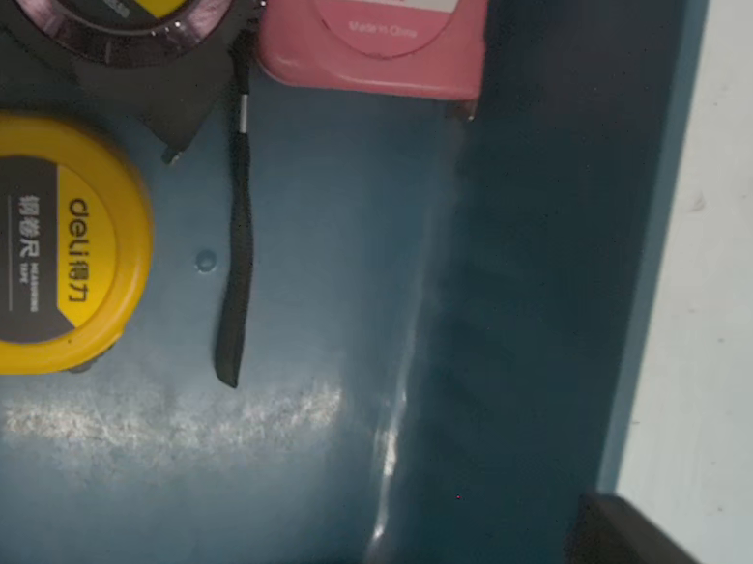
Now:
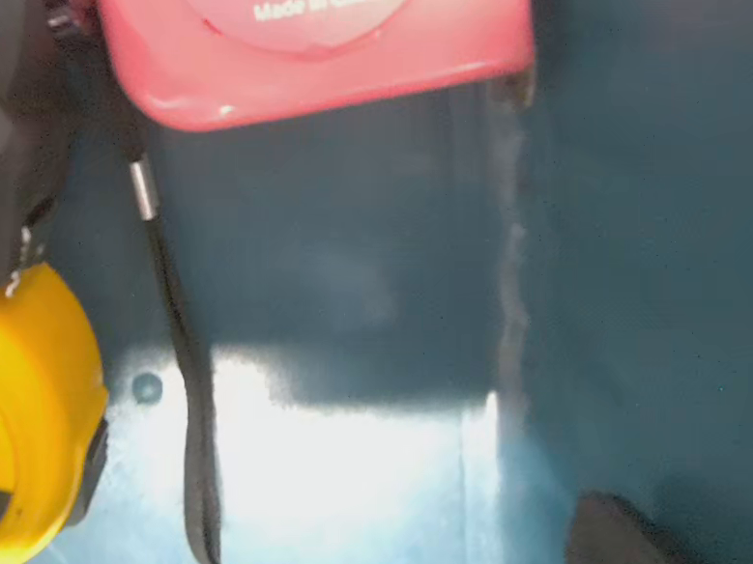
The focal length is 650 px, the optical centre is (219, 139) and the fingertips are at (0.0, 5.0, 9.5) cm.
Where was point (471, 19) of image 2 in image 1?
[454, 64]
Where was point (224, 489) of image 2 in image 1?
[239, 337]
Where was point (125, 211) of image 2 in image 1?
[226, 125]
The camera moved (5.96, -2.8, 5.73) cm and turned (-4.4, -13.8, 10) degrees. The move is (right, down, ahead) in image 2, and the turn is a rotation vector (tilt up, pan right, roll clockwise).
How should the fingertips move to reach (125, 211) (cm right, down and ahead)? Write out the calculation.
In image 1: (226, 125)
Lens distortion: small
Without the rotation = (226, 125) rotated by (4.4, 13.8, -10) degrees = (379, 59)
Disparity in x = 379 − 125 = 254 px
Pixels from centre = 379 − 219 = 160 px
Depth = (focal length × move right − pixels from centre × move ahead) ÷ disparity = (650 × 5.96 − 160 × 5.73) ÷ 254 = (3874 − 916.8) ÷ 254 = 2957.2 ÷ 254 = 11.6 cm
Right of the camera = (x − centre x) × depth ÷ focal length = (125 − 219) × 11.6 ÷ 650 = -1.7 cm
Down from the camera = (y − centre y) × depth ÷ focal length = (211 − 139) × 11.6 ÷ 650 = 1.3 cm
From the fingertips = (right, down, depth) − fingertips = (-1.7, 1.3, 11.6) − (0.0, 5.0, 9.5) = (-1.7, -3.7, 2.1) cm
Between the fingers? no
